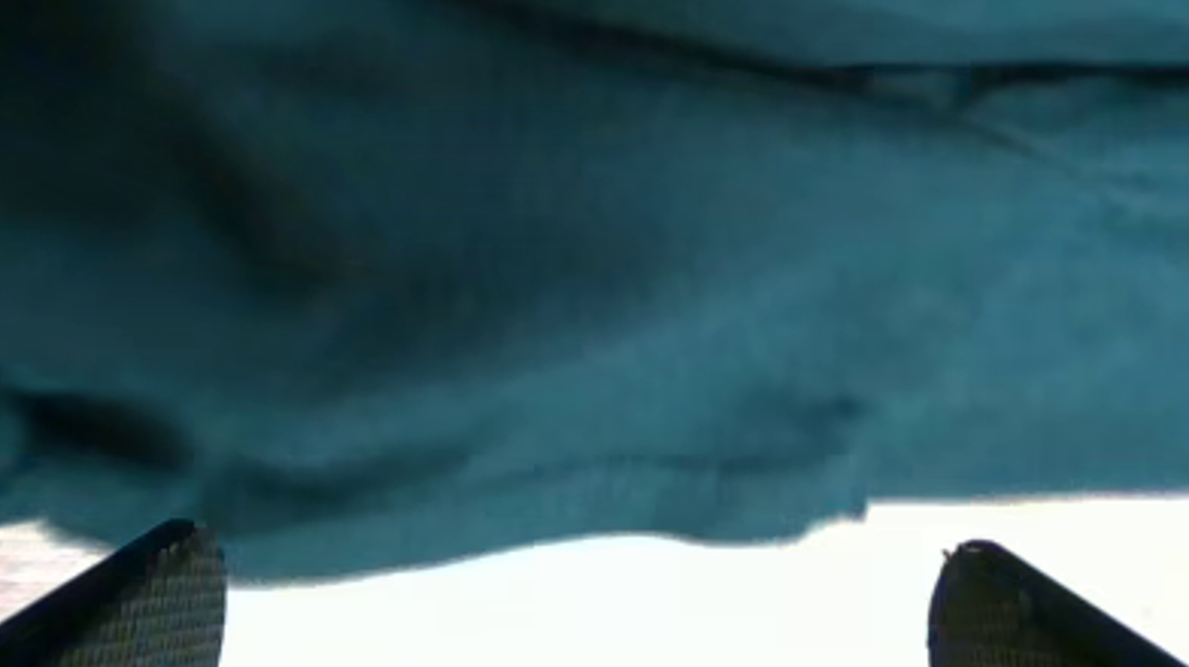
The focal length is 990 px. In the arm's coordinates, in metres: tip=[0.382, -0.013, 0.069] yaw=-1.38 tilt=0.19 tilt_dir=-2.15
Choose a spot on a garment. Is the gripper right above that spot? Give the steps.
Garment: pixel (404, 122)
Spot straight below the gripper: (516, 174)
Offset right in the image ≈ -0.017 m
Offset up in the image ≈ 0.009 m
Image right, in the arm's axes = (cos(yaw), sin(yaw)) = (cos(-1.38), sin(-1.38)) = (0.190, -0.982)
Image up, in the arm's axes = (-sin(yaw), cos(yaw)) = (0.982, 0.190)
Move = offset right × image right + offset up × image up = -0.017 × (0.190, -0.982) + 0.009 × (0.982, 0.190) = (0.006, 0.018) m
Target = tip + move = (0.382, -0.013) + (0.006, 0.018) = (0.388, 0.005) m
Distance to move = √(0.006² + 0.018²) = 0.019 m
Lined up (within 0.02 m)? 0.019 < 0.02, so yes
